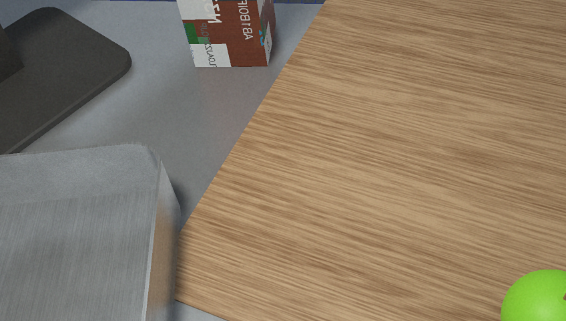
> Estimate depth: the spot at pixel (248, 7).
0.561 meters
> Estimate depth: the spot at pixel (356, 257).
0.466 meters
> Estimate depth: the spot at pixel (186, 238).
0.493 meters
> Estimate depth: the spot at pixel (410, 233).
0.474 meters
> Estimate depth: the spot at pixel (108, 258).
0.488 meters
> Estimate depth: the spot at pixel (145, 235).
0.498 meters
> I'd like the distance from the camera to the spot at pixel (296, 308).
0.444 meters
> Compute the norm of the vector from the spot at pixel (410, 233) to the spot at pixel (296, 308).
0.106 meters
